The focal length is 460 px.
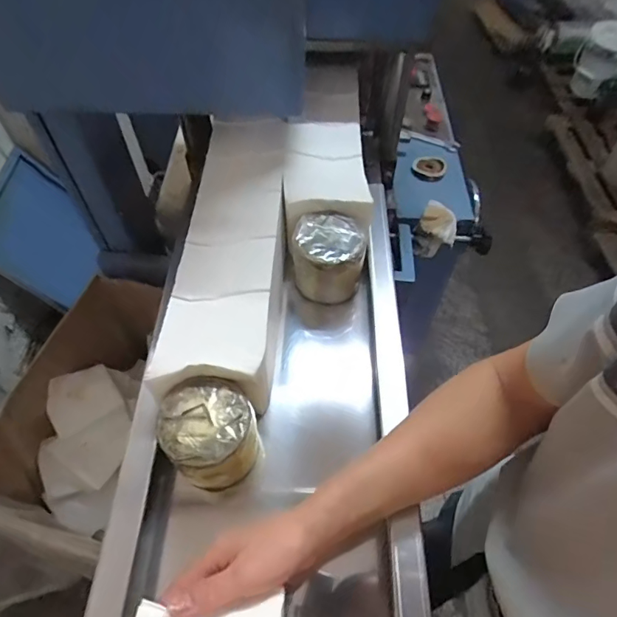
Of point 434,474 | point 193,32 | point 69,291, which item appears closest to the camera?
point 434,474

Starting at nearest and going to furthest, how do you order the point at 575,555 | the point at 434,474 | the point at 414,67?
the point at 575,555 < the point at 434,474 < the point at 414,67

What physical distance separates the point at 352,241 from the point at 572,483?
0.36 metres

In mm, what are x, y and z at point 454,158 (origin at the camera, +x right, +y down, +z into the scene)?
(345, -355, 1080)

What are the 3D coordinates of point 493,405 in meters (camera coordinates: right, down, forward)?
(0.165, 0.087, 0.407)

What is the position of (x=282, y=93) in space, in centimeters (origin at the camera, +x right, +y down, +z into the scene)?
(-4.4, -36.2, 76.8)

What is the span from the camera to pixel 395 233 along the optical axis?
933 millimetres

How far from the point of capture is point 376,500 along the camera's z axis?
1.288 ft

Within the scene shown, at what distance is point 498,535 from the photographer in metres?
0.44

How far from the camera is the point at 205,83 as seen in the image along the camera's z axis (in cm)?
78.3

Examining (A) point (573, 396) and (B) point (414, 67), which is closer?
(A) point (573, 396)

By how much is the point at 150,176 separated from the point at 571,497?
74.42 inches

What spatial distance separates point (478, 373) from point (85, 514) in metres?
0.77

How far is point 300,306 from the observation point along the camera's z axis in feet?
2.20

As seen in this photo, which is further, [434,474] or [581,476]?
[434,474]

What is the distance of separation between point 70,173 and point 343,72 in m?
0.47

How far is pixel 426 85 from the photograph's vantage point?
47.22 inches

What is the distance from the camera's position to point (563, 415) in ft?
1.15

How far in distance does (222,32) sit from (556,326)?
1.983 ft

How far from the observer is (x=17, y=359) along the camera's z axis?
142.0cm

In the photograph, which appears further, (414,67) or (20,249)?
(20,249)

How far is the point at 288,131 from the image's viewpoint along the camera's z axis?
27.86 inches

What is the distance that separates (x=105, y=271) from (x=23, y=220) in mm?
737
